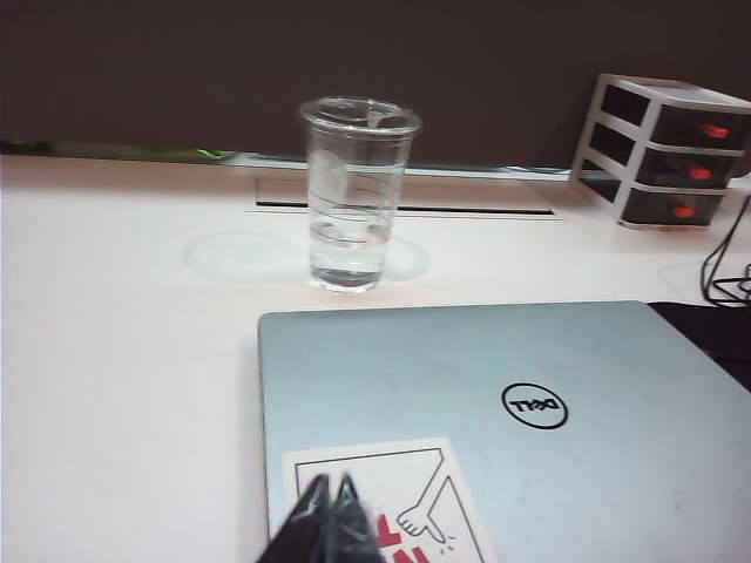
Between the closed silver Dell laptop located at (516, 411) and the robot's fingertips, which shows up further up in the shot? the closed silver Dell laptop located at (516, 411)
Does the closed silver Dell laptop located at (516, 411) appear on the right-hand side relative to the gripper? yes
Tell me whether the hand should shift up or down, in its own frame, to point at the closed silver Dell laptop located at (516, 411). down
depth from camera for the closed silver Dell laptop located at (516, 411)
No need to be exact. 32 cm
